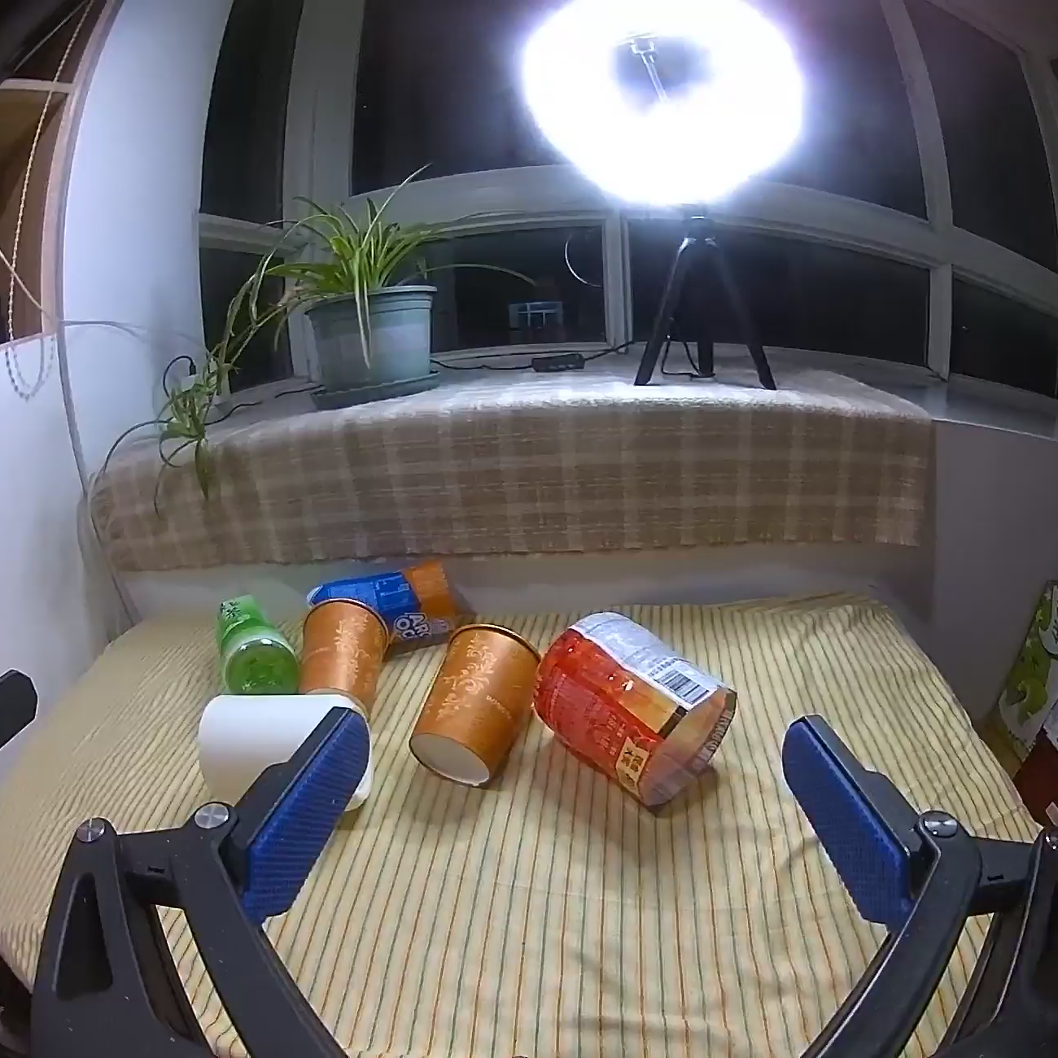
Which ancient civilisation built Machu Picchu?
The Inca
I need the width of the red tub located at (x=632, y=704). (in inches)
3.1
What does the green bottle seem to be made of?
Clear green plastic
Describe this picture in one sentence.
A two-jawed gripper with blue pads reaches over a striped cloth holding several cups and containers, with a potted plant and a bright lamp on a ledge by dark windows behind.
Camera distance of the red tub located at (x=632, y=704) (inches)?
9.9
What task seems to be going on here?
The gripper seems to be about to pick up or tidy the items lying on the cloth.
